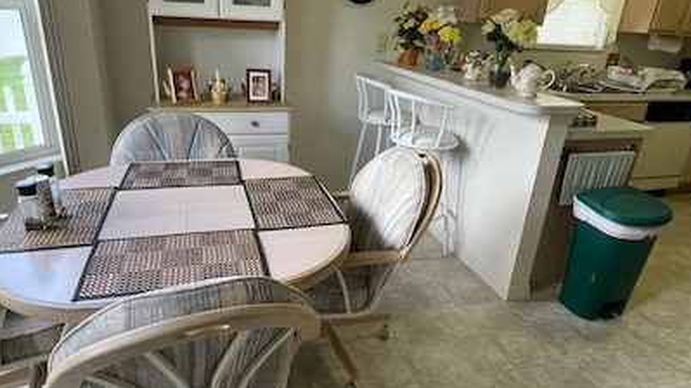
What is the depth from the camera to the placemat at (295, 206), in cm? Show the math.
Edge pixels: (250, 206), (335, 199)
Real span parallel to the image plane ≈ 31.3 cm
Span in pixels = sqrt((335 - 250)^2 + (206 - 199)^2) = 85 px
Focal length ≈ 430 px
Distance from the camera = focal length * real span / span in pixels = 430 * 31.3 / 85 = 158.3 cm
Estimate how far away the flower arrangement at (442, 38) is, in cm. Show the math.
Edge pixels: (444, 4), (444, 65)
Real span parallel to the image plane ≈ 40.5 cm
Span in pixels = 65 - 4 = 61 px
Distance from the camera = focal length * real span / span in pixels = 430 * 40.5 / 61 = 285.5 cm
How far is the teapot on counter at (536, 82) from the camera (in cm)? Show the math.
Edge pixels: (510, 76), (556, 76)
Real span parallel to the image plane ≈ 23.0 cm
Span in pixels = 556 - 510 = 46 px
Distance from the camera = focal length * real span / span in pixels = 430 * 23.0 / 46 = 215.0 cm
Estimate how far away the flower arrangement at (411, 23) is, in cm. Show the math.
Edge pixels: (409, 2), (409, 49)
Real span parallel to the image plane ≈ 33.3 cm
Span in pixels = 49 - 2 = 47 px
Distance from the camera = focal length * real span / span in pixels = 430 * 33.3 / 47 = 304.7 cm
